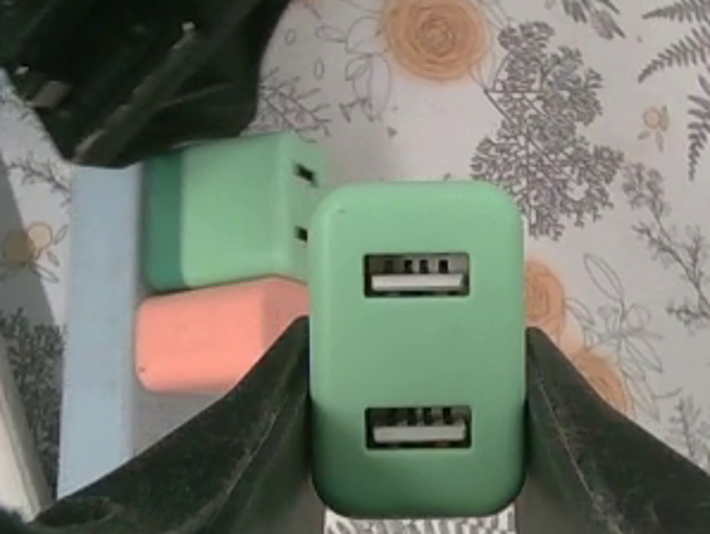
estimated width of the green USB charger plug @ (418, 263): 1.0 inches
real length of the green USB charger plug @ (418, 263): 1.6 inches
